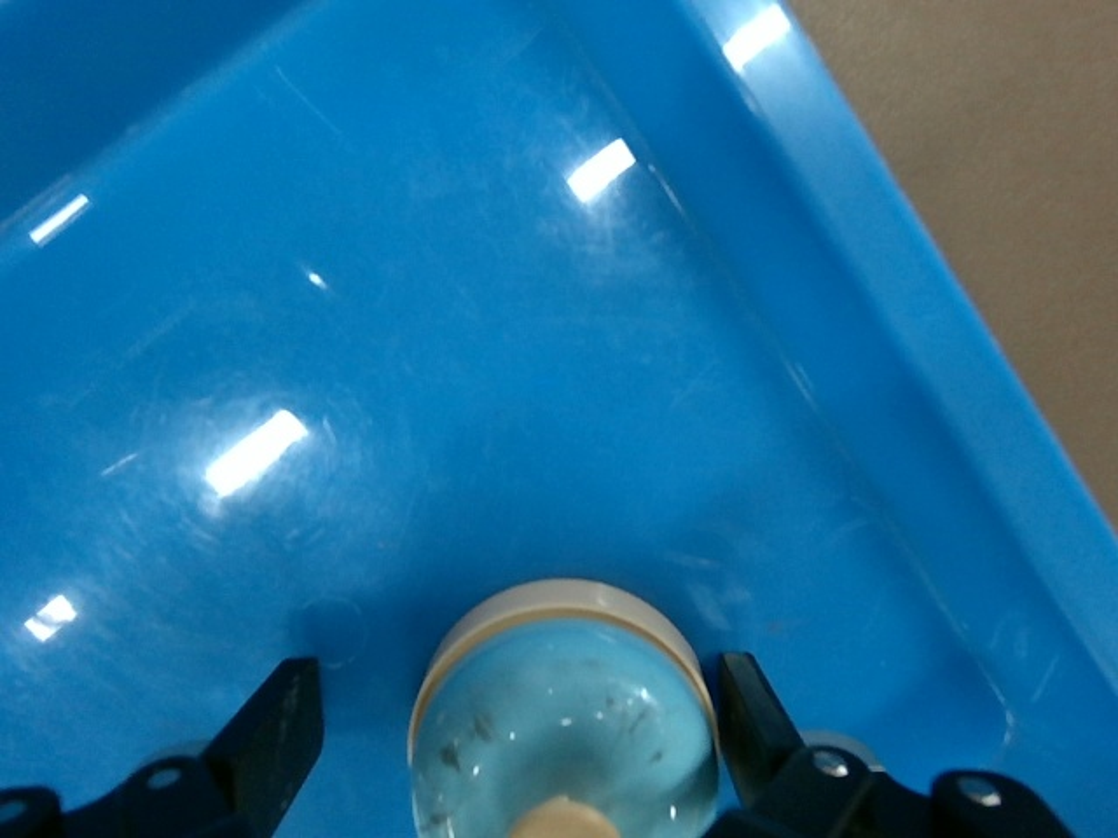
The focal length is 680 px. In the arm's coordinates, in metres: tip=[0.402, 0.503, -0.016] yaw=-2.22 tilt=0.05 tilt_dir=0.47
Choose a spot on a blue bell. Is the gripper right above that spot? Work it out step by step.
Blue bell: pixel (563, 707)
Going straight down, the gripper lands at: (518, 667)
Gap right in the picture ≈ 0.013 m
Gap up in the picture ≈ 0.012 m, ignoring height (the point only appears below the landing spot because of the viewpoint)
Picture right, in the arm's axes = (cos(yaw), sin(yaw)) = (cos(-2.22), sin(-2.22)) = (-0.605, -0.797)
Picture up, in the arm's axes = (-sin(yaw), cos(yaw)) = (0.797, -0.605)
Move = gap right · picture right + gap up · picture up = 0.013 · (-0.605, -0.797) + 0.012 · (0.797, -0.605) = (0.002, -0.018) m
New position = tip + move = (0.402, 0.503) + (0.002, -0.018) = (0.404, 0.485) m
Distance to move = √(0.002² + (-0.018)²) = 0.018 m
Lined up (within 0.02 m)? 0.018 < 0.02, so yes
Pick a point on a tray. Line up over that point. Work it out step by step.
Tray: pixel (909, 313)
Going straight down, the gripper lands at: (518, 667)
Gap right in the picture ≈ 0.072 m
Gap up in the picture ≈ 0.081 m
Picture right, in the arm's axes = (cos(yaw), sin(yaw)) = (cos(-2.22), sin(-2.22)) = (-0.605, -0.797)
Picture up, in the arm's axes = (-sin(yaw), cos(yaw)) = (0.797, -0.605)
Move = gap right · picture right + gap up · picture up = 0.072 · (-0.605, -0.797) + 0.081 · (0.797, -0.605) = (0.021, -0.106) m
New position = tip + move = (0.402, 0.503) + (0.021, -0.106) = (0.423, 0.397) m
Distance to move = √(0.021² + (-0.106)²) = 0.108 m
Lined up already (within 0.02 m)? 0.108 ≥ 0.02, so no
